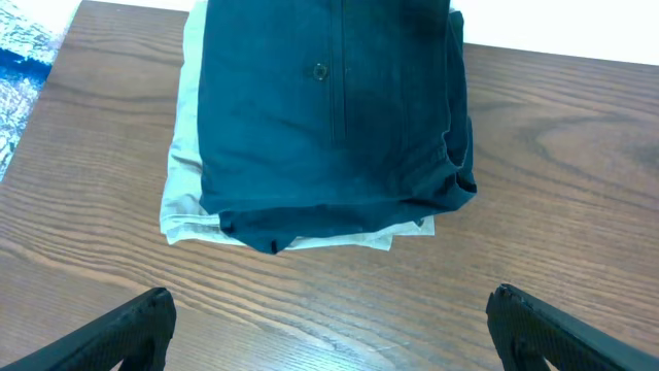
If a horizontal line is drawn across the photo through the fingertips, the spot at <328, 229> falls above it.
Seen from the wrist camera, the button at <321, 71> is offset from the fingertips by 0.4 in left.
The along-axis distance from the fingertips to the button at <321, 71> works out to 9.5 in.
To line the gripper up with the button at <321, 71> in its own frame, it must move 1.3 in up.
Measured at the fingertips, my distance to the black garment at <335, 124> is 8.5 in.
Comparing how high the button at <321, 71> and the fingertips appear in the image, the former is higher.
